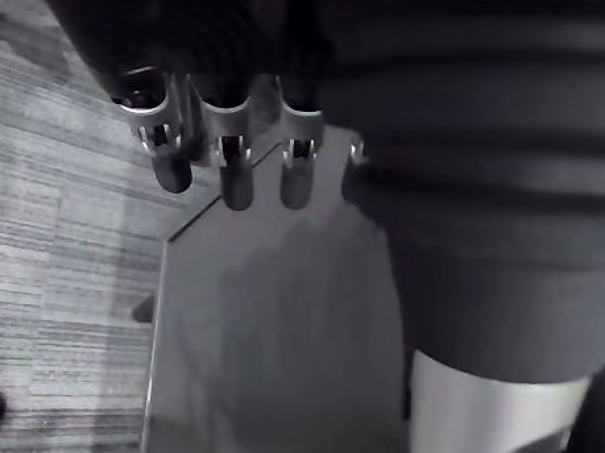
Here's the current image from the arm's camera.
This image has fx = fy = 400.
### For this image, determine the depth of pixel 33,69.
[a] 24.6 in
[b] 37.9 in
a

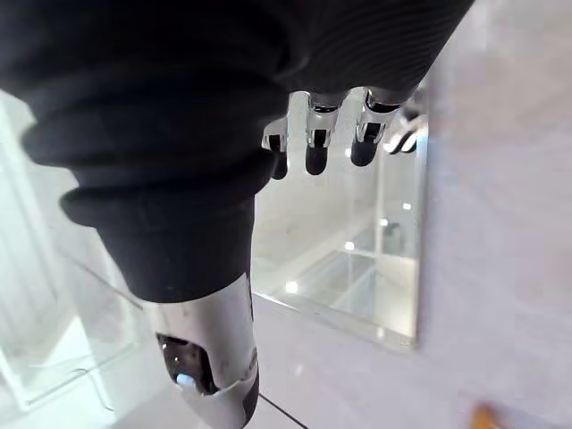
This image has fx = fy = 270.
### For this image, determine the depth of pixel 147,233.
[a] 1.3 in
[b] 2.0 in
b

